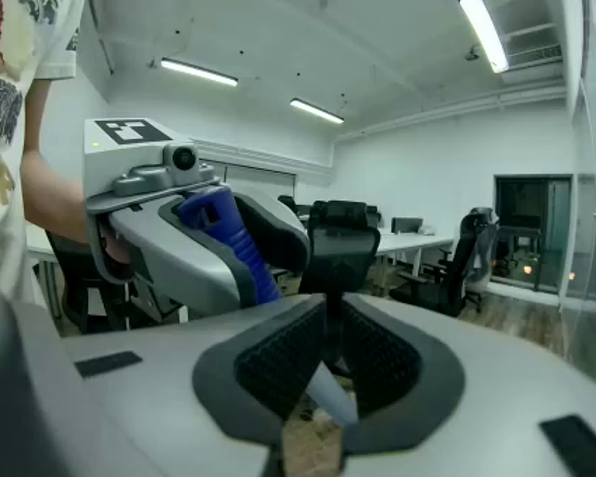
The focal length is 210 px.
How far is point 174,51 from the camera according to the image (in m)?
2.996

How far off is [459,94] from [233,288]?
4844 millimetres

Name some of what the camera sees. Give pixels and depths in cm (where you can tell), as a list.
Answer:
- blue grip (232, 232): 13.3 cm
- thin silver pole (328, 396)

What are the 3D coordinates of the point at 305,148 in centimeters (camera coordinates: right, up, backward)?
(15.3, 252.8, -560.6)

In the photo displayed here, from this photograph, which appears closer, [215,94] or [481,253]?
[481,253]

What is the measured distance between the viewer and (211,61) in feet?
10.973

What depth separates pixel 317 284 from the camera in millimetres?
1674

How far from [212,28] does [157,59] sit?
1.775 meters

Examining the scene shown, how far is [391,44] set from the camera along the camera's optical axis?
2.266m

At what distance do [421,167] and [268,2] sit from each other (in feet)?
13.361

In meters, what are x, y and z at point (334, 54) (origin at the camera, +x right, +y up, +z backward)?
(0.548, 3.213, -2.805)

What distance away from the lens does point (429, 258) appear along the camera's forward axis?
144.02 inches

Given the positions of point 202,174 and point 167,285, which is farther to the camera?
point 202,174

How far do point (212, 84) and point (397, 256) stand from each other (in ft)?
19.503

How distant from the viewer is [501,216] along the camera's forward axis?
9.398 feet

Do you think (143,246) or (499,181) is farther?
(499,181)

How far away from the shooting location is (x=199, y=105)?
413.8cm

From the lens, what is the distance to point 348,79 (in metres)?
3.505
